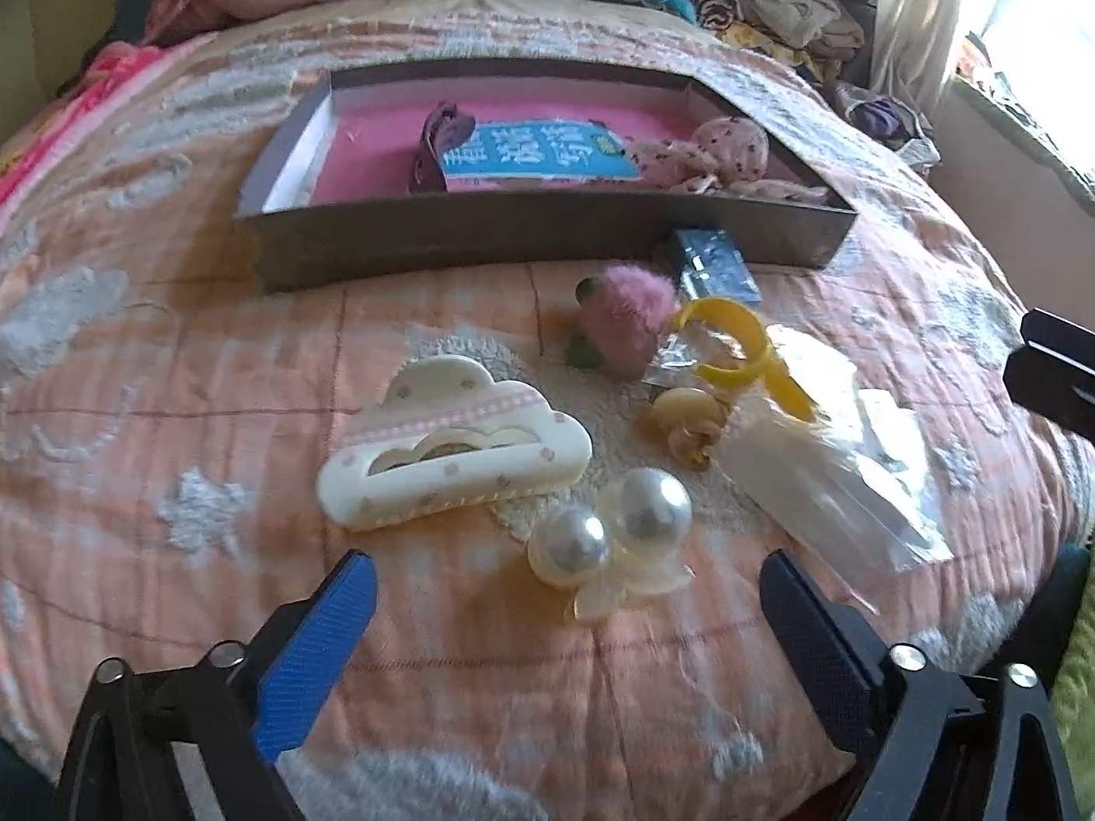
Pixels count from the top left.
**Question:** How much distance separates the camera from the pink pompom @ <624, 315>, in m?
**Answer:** Approx. 0.159 m.

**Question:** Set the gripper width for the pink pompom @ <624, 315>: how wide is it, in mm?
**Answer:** Approx. 29 mm.

